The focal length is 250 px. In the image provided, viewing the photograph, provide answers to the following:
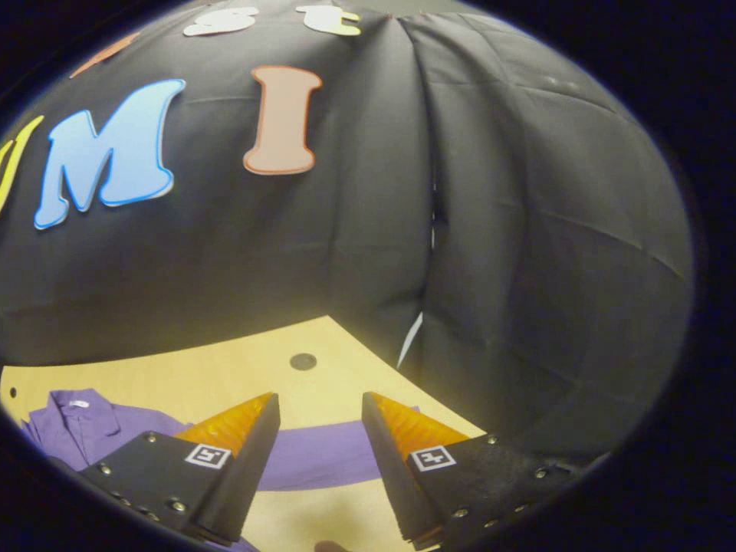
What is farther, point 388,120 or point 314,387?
point 388,120

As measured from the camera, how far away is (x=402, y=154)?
1.870ft

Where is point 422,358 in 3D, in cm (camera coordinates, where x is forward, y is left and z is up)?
(68.0, -16.6, -27.2)

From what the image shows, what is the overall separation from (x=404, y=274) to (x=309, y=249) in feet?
0.871

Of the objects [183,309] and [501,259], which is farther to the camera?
[501,259]

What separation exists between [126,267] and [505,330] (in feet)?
2.760

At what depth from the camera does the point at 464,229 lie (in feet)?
1.927

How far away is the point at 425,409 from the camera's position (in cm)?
34.4

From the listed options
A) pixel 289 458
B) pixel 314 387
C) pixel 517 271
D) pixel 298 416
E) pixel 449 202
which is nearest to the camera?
pixel 289 458

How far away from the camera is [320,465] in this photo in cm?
22.0

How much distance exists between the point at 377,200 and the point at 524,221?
361 millimetres

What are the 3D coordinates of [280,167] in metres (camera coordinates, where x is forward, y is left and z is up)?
(0.446, 0.174, 0.261)

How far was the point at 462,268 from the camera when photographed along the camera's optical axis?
601 mm

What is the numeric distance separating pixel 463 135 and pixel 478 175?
0.131m

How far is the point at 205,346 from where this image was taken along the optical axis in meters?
0.437

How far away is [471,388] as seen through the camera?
22.82 inches

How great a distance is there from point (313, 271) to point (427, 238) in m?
0.328

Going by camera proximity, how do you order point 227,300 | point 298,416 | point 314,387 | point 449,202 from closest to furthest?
point 298,416 → point 314,387 → point 227,300 → point 449,202

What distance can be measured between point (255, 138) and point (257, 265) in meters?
0.308

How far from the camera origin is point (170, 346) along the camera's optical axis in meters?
0.384

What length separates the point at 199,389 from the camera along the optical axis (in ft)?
1.051

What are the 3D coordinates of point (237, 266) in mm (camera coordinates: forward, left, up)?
(442, 260, 23)

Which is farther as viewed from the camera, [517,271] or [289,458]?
[517,271]
